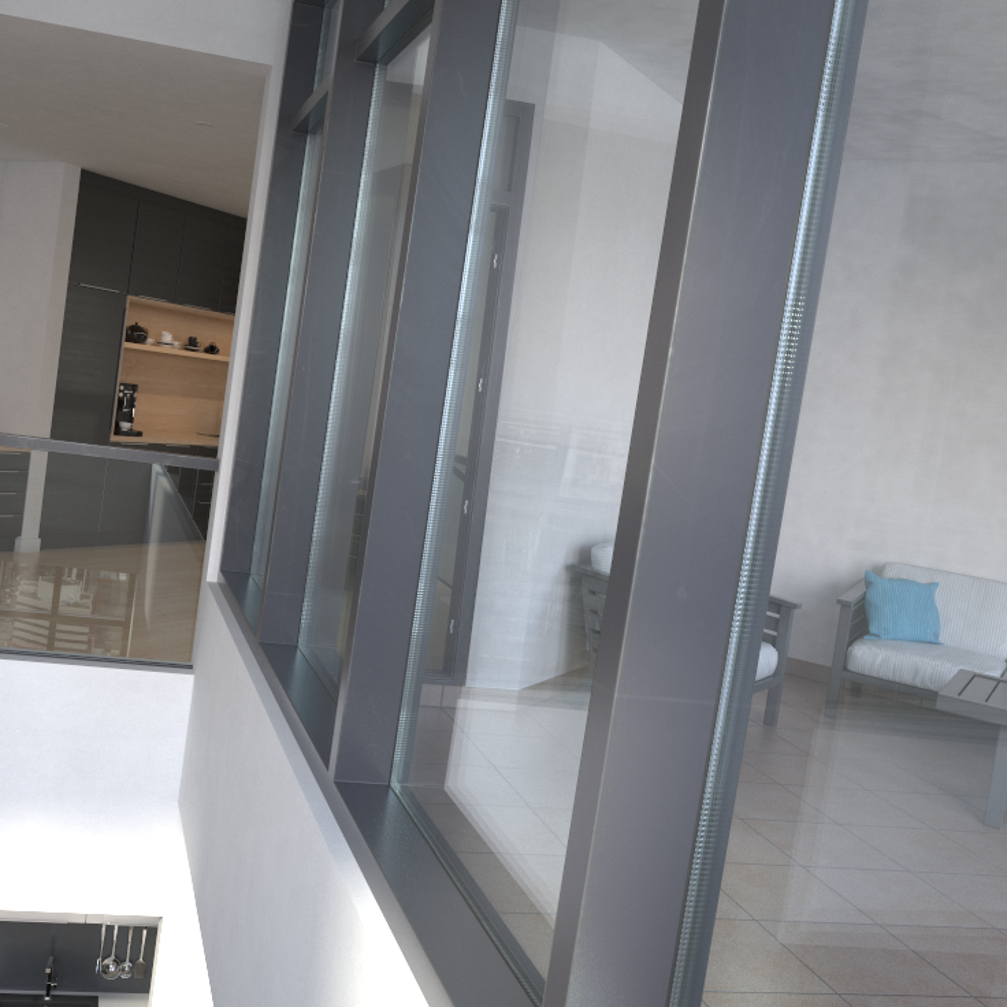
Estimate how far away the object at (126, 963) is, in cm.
756.1
